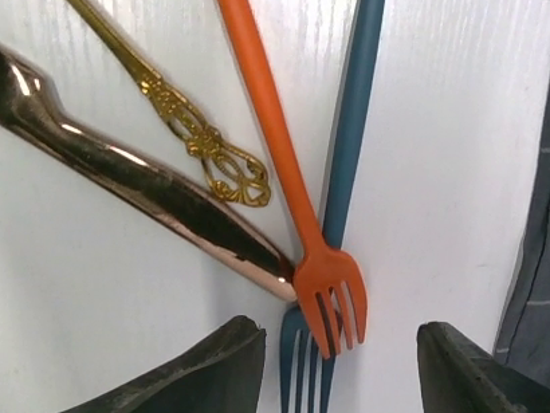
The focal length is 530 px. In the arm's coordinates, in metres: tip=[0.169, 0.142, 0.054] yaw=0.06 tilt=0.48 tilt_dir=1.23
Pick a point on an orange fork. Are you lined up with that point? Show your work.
Orange fork: pixel (329, 280)
Where the gripper would land: (321, 276)
Offset right in the picture ≈ 0.003 m
Offset up in the picture ≈ -0.002 m
Picture right, in the arm's axes = (cos(yaw), sin(yaw)) = (cos(0.06), sin(0.06)) = (0.998, 0.060)
Picture up, in the arm's axes = (-sin(yaw), cos(yaw)) = (-0.060, 0.998)
Move = offset right · picture right + offset up · picture up = 0.003 · (0.998, 0.060) + (-0.002) · (-0.060, 0.998) = (0.003, -0.002) m
Target = tip + move = (0.169, 0.142) + (0.003, -0.002) = (0.172, 0.140) m
Length of the move = √(0.003² + (-0.002)²) = 0.004 m
Lined up (within 0.02 m)? 0.004 < 0.02, so yes
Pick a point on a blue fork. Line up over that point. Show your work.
Blue fork: pixel (356, 89)
Where the gripper would land: (321, 276)
Offset right in the picture ≈ 0.013 m
Offset up in the picture ≈ 0.059 m
Picture right, in the arm's axes = (cos(yaw), sin(yaw)) = (cos(0.06), sin(0.06)) = (0.998, 0.060)
Picture up, in the arm's axes = (-sin(yaw), cos(yaw)) = (-0.060, 0.998)
Move = offset right · picture right + offset up · picture up = 0.013 · (0.998, 0.060) + 0.059 · (-0.060, 0.998) = (0.009, 0.060) m
Target = tip + move = (0.169, 0.142) + (0.009, 0.060) = (0.178, 0.202) m
Length of the move = √(0.009² + 0.060²) = 0.061 m
Lined up before moving (within 0.02 m)? 0.061 ≥ 0.02, so no
